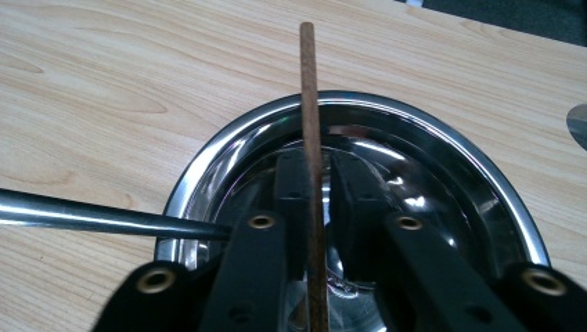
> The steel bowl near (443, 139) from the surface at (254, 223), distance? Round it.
10 cm.
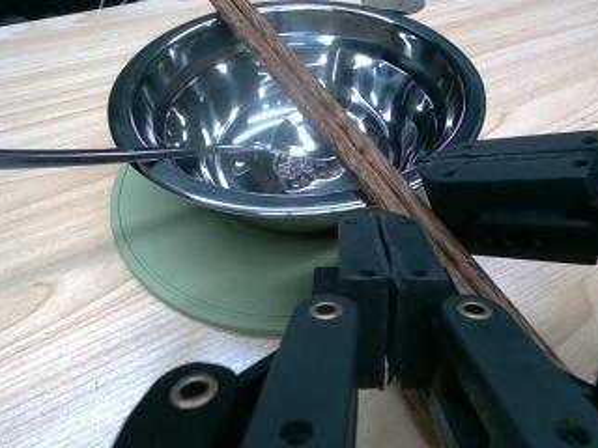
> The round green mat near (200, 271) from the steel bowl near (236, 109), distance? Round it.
8 cm.
